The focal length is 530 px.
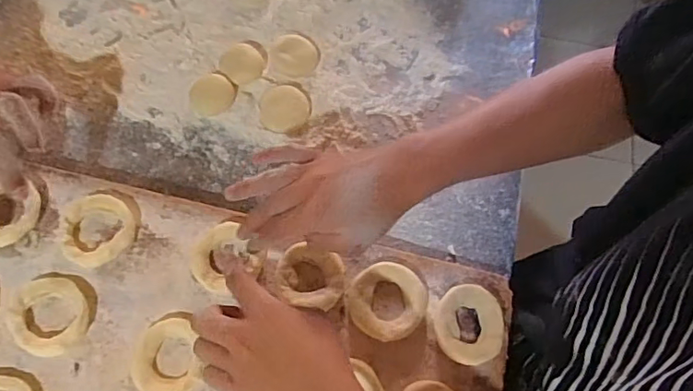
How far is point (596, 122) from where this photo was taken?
44.1cm

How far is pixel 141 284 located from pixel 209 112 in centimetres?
19.4

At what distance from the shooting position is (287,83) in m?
0.590

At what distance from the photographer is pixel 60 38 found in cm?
59.9

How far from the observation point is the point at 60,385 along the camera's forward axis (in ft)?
1.510

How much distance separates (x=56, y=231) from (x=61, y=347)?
111 millimetres

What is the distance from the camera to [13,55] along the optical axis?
594 mm

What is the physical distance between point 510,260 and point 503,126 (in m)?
0.156

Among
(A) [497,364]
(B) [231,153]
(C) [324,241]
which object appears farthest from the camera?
(B) [231,153]

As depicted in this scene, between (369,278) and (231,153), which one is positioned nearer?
(369,278)

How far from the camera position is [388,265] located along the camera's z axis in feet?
1.643

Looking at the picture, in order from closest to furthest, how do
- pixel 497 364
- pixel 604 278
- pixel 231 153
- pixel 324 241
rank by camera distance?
pixel 604 278
pixel 324 241
pixel 497 364
pixel 231 153

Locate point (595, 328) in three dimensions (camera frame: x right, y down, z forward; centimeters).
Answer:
(17.8, 9.5, 37.8)

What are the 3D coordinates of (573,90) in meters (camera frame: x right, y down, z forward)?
(0.187, -0.086, 0.438)

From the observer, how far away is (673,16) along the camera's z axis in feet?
1.294

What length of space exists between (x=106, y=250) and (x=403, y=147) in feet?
0.939

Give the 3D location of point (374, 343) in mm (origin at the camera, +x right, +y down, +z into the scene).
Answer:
(25, 134, 479)

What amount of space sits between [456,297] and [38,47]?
0.529 m

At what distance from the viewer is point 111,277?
0.491m

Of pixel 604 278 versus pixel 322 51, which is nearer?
pixel 604 278

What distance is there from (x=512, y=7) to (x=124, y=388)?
58.8 centimetres

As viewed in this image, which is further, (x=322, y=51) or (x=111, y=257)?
(x=322, y=51)

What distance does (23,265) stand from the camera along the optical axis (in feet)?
1.607
